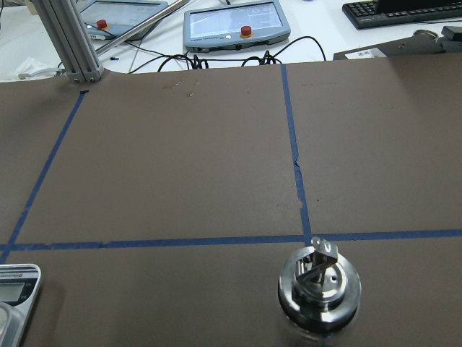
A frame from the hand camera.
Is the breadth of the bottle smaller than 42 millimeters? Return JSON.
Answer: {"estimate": false}
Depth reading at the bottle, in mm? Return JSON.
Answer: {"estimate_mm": 205}
